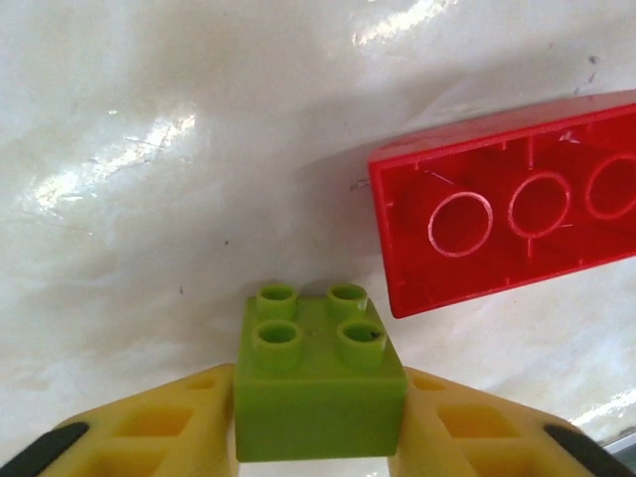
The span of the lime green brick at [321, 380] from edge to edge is 3.2 centimeters.
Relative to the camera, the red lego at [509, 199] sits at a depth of 7.2 centimeters.
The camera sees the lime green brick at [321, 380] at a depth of 7.3 centimeters.
